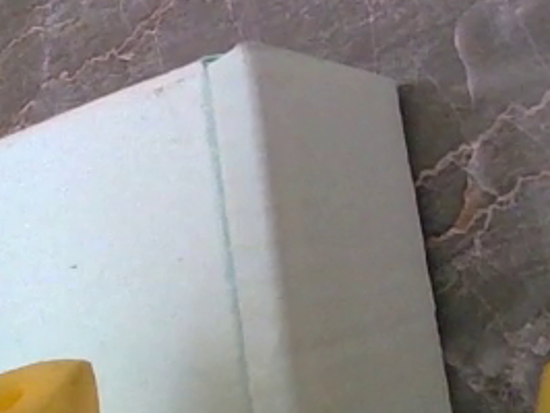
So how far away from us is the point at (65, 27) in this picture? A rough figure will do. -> 19 centimeters
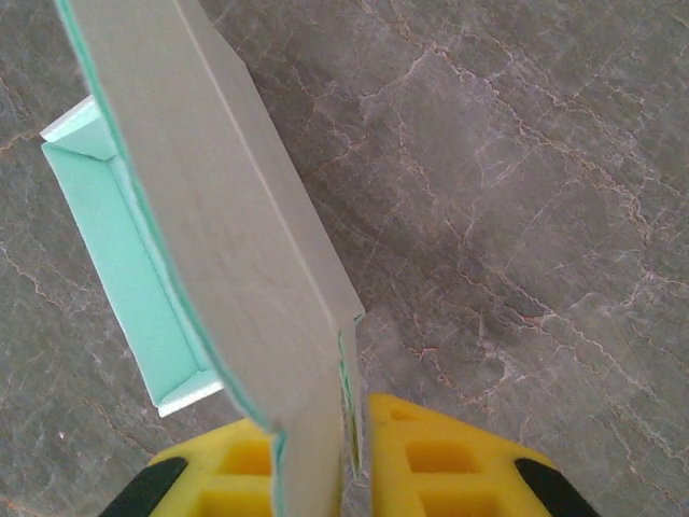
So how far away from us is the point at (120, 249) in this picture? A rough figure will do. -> 23 centimeters
